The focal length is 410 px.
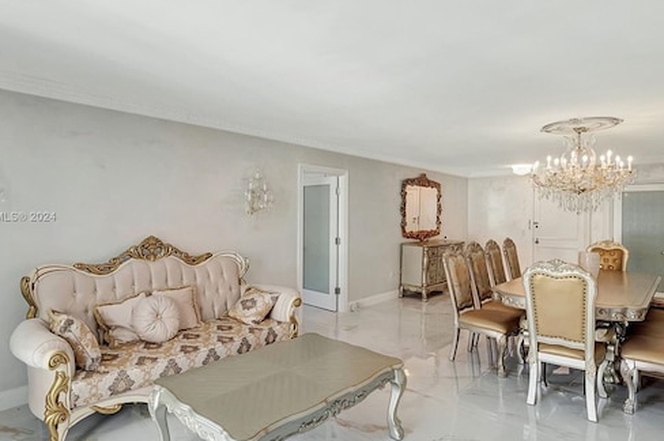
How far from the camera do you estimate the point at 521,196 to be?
8072 mm

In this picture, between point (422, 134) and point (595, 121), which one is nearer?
point (595, 121)

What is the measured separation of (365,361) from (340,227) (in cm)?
327

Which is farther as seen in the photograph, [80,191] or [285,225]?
[285,225]

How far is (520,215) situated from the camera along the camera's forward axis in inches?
320

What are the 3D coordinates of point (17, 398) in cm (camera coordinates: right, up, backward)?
(-226, -127, -286)

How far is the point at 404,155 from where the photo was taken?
626cm

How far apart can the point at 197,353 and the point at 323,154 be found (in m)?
3.12

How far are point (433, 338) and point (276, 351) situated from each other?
2.52 m

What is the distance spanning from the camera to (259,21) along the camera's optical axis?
6.37 feet

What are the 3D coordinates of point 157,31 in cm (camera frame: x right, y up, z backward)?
(-89, 96, -205)

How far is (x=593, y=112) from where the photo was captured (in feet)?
11.8

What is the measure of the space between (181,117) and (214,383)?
8.09 ft

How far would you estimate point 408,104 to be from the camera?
133 inches

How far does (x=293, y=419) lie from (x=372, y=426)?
3.32ft

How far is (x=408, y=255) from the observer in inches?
262

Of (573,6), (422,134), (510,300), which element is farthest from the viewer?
(422,134)

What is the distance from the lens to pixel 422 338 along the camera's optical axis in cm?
466

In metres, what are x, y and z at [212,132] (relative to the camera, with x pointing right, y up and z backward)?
(-1.19, 0.87, -4.03)

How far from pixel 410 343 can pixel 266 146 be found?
2671 mm

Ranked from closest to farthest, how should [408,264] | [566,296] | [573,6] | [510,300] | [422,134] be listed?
[573,6], [566,296], [510,300], [422,134], [408,264]

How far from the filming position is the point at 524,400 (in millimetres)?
3117

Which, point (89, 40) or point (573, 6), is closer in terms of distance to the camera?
point (573, 6)
